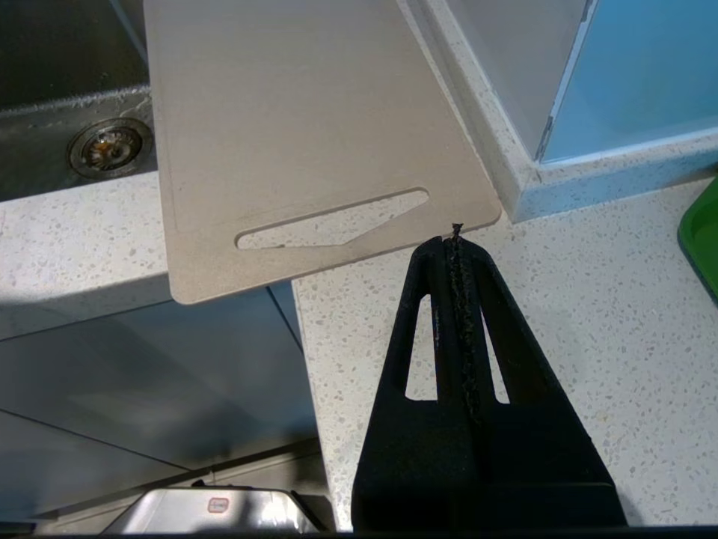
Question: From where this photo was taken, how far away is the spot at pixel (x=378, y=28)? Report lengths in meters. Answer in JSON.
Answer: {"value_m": 0.464}

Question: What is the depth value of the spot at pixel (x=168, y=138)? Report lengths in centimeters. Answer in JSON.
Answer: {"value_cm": 42.1}

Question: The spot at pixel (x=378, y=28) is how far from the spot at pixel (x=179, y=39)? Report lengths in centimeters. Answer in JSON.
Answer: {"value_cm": 19.2}

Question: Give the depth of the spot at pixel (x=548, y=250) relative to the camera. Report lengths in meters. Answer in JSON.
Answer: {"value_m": 0.341}

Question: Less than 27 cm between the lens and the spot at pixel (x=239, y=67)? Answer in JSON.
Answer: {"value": false}

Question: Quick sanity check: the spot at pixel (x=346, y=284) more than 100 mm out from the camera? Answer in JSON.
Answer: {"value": true}

